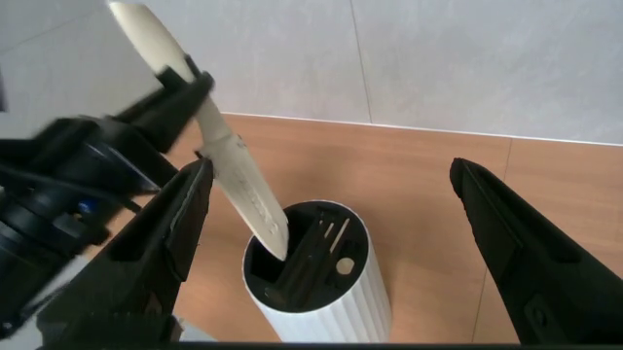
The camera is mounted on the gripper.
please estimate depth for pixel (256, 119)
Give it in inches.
about 40.1 in
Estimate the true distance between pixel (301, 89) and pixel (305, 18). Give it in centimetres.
about 19.3 cm
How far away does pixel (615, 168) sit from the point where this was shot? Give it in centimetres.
about 55.2 cm
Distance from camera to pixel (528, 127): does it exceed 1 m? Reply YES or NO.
NO
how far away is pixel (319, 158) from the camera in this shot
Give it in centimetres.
about 81.5 cm
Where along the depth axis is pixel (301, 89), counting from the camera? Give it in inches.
about 33.0 in
